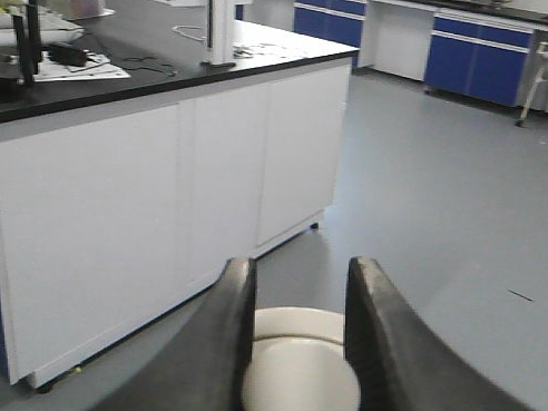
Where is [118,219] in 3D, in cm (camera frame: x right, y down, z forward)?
(-40.2, 3.6, 146.1)

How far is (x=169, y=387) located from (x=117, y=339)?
1.65 meters

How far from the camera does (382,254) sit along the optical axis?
2250 millimetres

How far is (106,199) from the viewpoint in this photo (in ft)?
4.60

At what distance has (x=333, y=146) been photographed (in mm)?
2250

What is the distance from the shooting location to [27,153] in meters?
1.18

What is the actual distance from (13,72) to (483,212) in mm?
2237

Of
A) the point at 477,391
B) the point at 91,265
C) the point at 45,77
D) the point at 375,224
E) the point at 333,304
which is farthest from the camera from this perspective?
the point at 375,224

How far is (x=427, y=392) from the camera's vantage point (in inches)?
2.84

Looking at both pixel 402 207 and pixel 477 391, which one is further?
pixel 402 207

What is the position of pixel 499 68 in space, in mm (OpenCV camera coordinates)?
(1807, -1098, 4284)

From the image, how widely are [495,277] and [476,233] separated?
36.3 centimetres

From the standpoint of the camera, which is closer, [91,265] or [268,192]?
[91,265]

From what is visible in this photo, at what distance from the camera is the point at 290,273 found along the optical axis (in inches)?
81.68

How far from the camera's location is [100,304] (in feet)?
5.01

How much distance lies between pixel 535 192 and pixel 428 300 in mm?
1401

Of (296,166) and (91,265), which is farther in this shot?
(296,166)

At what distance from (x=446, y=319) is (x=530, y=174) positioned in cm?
172.4

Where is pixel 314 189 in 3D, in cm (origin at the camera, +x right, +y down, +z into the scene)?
(16.7, -6.4, 225.4)

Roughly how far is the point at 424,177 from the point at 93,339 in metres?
2.06

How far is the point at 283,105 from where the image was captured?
185.5 cm

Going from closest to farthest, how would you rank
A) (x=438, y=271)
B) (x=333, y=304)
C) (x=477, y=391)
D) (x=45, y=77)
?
(x=477, y=391), (x=45, y=77), (x=333, y=304), (x=438, y=271)

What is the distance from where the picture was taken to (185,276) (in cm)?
177.3
